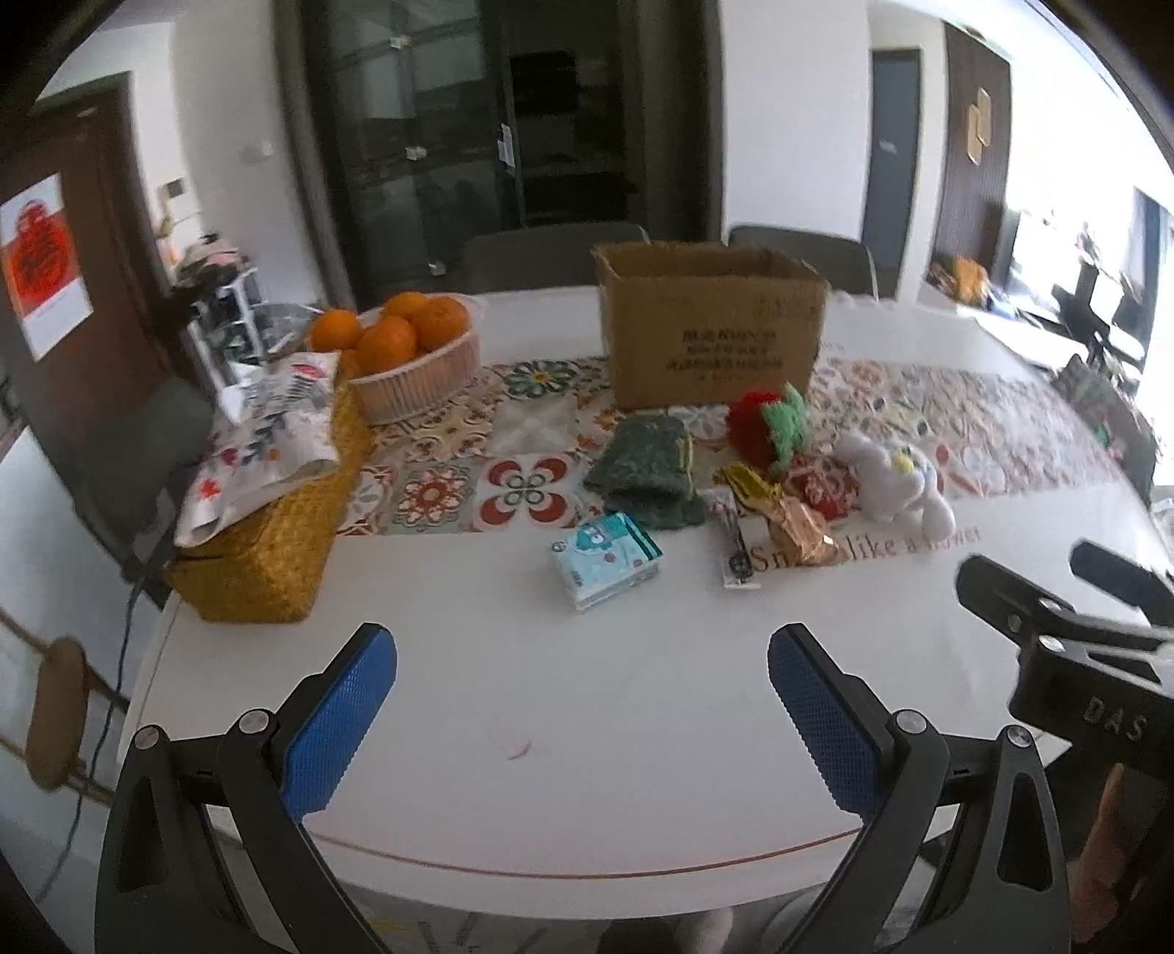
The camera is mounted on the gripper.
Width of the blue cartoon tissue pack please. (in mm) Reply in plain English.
Maybe 71 millimetres.
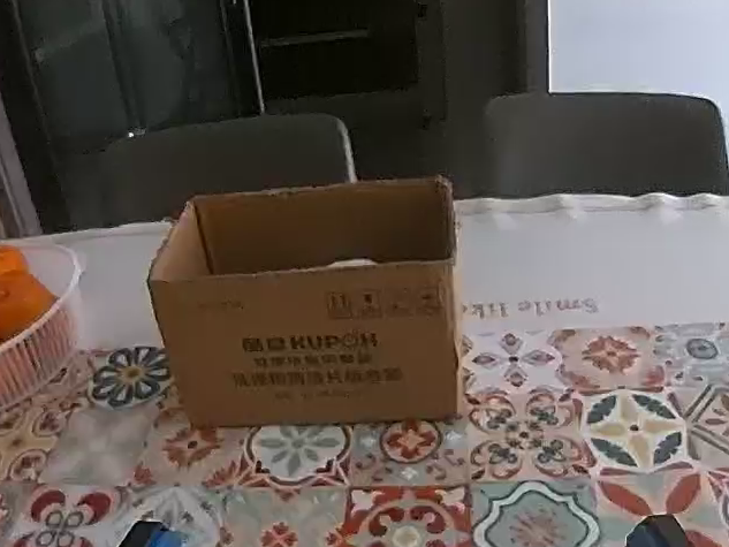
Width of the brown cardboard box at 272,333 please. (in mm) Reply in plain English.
Maybe 227 millimetres.
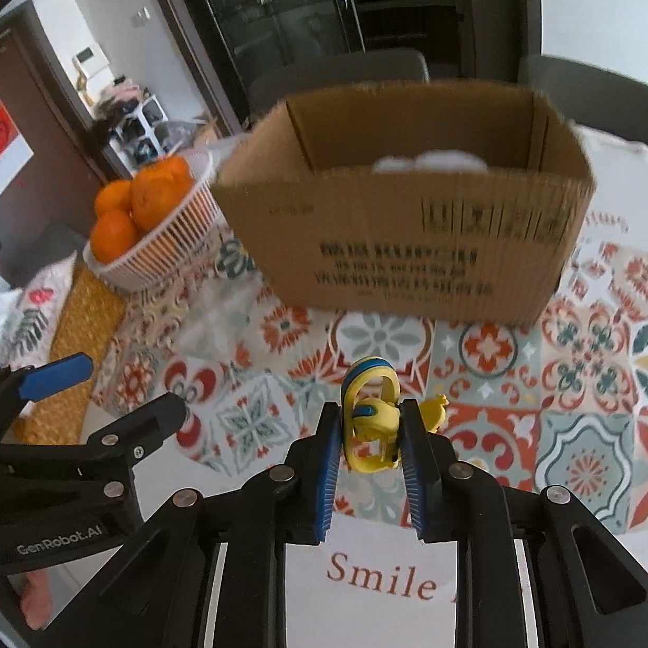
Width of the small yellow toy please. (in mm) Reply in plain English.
Maybe 20 millimetres.
